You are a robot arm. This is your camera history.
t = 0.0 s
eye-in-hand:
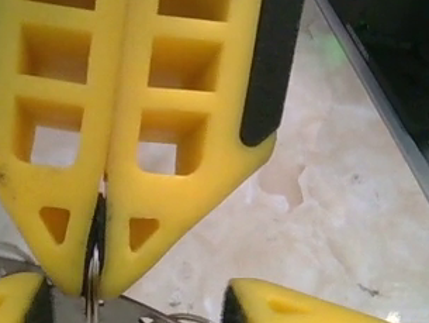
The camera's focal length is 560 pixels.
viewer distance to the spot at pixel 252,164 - 9 cm
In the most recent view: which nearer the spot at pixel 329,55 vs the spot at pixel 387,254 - The spot at pixel 387,254
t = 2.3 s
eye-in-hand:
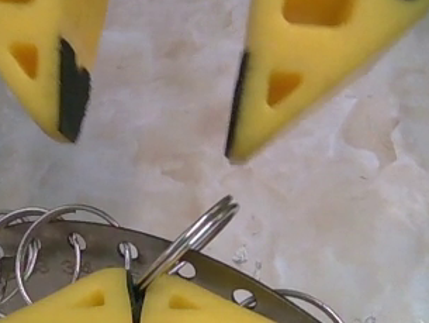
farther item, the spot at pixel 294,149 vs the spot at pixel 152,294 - The spot at pixel 294,149
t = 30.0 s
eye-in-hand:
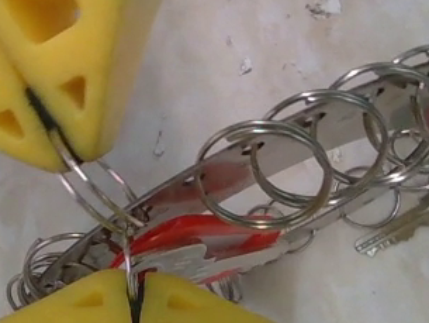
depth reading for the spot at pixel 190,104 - 25 cm
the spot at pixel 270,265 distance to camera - 23 cm
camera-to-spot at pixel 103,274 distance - 9 cm
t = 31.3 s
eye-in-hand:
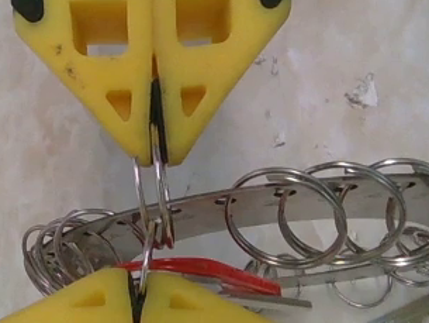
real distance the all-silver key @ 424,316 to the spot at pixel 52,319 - 18 cm
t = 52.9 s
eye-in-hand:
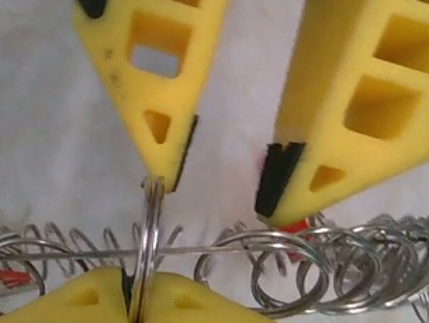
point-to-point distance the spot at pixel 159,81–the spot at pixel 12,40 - 22 cm
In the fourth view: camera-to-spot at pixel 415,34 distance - 25 cm
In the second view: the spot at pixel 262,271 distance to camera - 24 cm
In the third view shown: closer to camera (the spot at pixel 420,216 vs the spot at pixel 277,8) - The spot at pixel 420,216
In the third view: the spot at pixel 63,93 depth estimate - 9 cm
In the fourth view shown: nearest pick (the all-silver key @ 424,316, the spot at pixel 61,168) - The all-silver key @ 424,316
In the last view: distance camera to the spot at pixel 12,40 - 28 cm
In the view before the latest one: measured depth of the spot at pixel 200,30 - 11 cm
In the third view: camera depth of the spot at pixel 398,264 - 21 cm
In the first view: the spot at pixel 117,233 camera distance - 9 cm
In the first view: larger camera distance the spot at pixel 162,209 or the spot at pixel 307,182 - The spot at pixel 307,182
